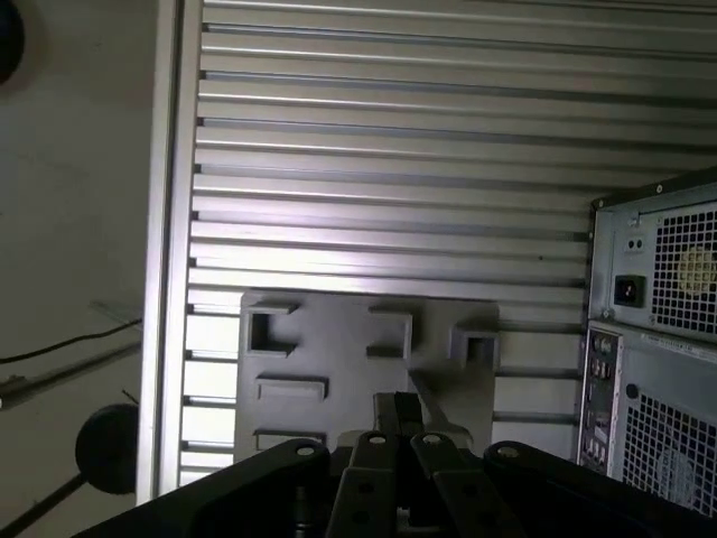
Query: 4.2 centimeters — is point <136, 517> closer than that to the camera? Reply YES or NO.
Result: NO
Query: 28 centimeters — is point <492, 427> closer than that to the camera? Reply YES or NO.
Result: NO
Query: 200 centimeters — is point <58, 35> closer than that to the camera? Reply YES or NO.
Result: YES
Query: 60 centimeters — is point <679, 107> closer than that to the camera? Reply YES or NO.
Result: YES
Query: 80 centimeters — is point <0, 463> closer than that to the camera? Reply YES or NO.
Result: NO
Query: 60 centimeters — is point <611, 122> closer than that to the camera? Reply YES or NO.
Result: YES
